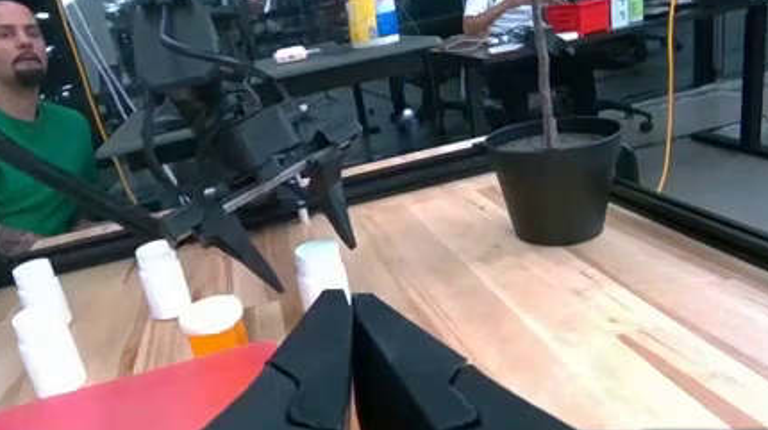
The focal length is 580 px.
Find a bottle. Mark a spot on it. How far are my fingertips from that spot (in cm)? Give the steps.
Where the fingertips would meet: pixel (357, 315), depth ~ 10.9 cm
Bottle: pixel (320, 272), depth ~ 46.5 cm
Ahead = object depth - fingertip depth = 46.5 - 10.9 = 35.6 cm
Right of the fingertips ~ 0.5 cm
Down from the fingertips ~ 2.5 cm
Total distance = sqrt(ahead**2 + right**2 + down**2) = sqrt(35.6**2 + 0.5**2 + 2.5**2) = 35.7 cm
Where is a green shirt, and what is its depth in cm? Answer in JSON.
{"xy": [31, 209], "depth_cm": 146.8}
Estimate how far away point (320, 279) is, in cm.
46.7
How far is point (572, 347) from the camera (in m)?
0.400
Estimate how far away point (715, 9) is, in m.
2.767
